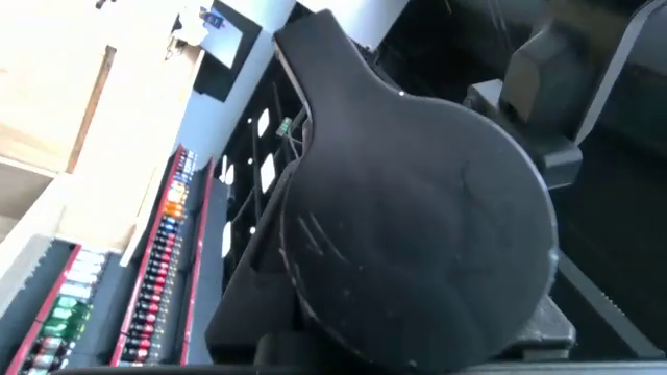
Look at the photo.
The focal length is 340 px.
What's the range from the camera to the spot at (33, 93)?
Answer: Roughly 0.66 metres.
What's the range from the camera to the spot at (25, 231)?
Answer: Roughly 0.57 metres.
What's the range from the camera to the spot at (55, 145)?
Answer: Roughly 0.72 metres.
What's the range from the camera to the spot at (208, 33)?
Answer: Roughly 1.82 metres.
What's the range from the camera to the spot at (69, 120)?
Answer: Roughly 0.69 metres.
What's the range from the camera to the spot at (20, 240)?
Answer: Roughly 0.55 metres.
